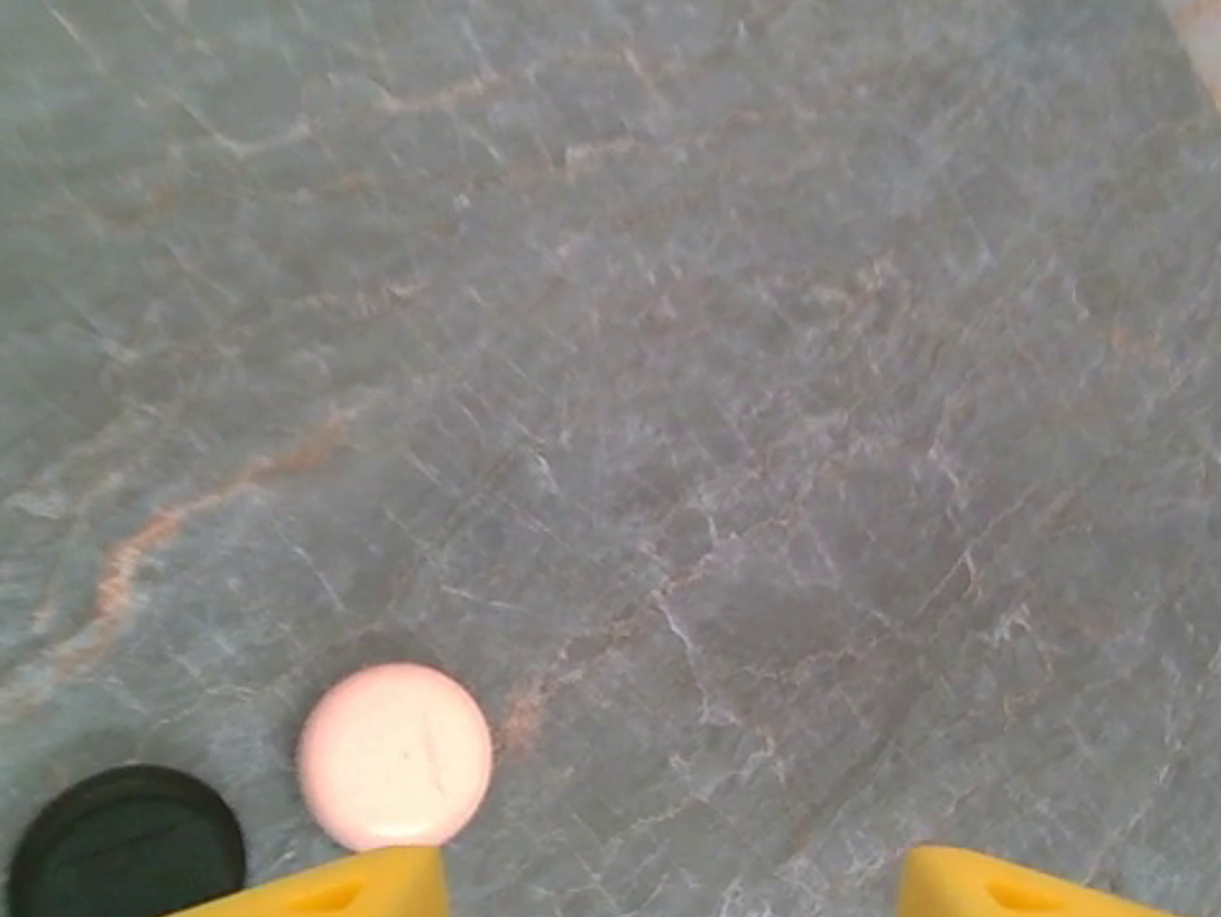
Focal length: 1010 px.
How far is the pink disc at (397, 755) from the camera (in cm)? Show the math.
Physical span ≈ 4.9 cm
Opposite edges: (297, 765), (493, 746)
Apparent span = √((493 − 297)² + (765 − 746)²) = 197 px
Depth = focal length × physical span ÷ apparent span = 1010 × 4.9 ÷ 197 = 25.1 cm
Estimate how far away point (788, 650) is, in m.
0.34
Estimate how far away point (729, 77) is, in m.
0.43
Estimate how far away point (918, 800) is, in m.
0.35
